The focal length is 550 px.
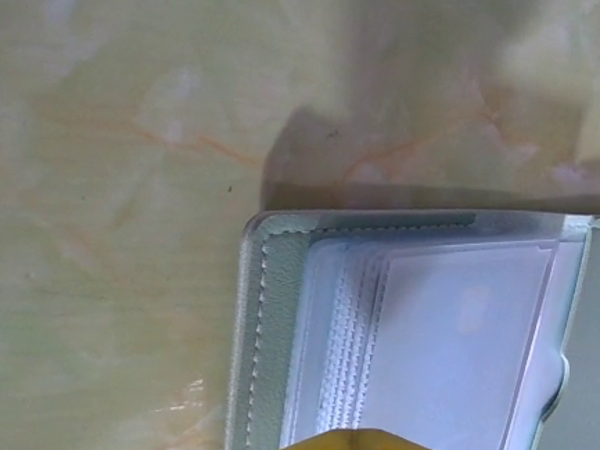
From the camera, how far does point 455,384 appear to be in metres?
0.120

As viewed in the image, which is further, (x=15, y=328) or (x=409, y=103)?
(x=409, y=103)

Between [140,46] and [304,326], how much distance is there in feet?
0.176

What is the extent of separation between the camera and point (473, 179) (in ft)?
0.409

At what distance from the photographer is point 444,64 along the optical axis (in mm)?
112

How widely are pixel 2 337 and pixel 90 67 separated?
42 millimetres

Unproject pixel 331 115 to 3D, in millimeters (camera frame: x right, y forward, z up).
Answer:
(6, 102, 20)

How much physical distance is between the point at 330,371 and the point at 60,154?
6.0cm

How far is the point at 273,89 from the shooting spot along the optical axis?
9.5 centimetres

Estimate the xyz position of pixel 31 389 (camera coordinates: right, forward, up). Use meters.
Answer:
(-0.043, 0.089, -0.026)

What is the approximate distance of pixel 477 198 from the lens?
127 millimetres

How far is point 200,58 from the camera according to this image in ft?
0.290

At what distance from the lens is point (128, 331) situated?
3.70 inches

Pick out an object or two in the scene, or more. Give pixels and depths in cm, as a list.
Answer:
- open card holder (459, 338): 11.6 cm

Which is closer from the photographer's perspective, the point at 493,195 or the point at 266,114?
the point at 266,114

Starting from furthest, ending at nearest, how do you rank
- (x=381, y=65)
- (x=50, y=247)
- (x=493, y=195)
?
(x=493, y=195) → (x=381, y=65) → (x=50, y=247)

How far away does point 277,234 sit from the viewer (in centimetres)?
9.6

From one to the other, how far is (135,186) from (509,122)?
8.6cm
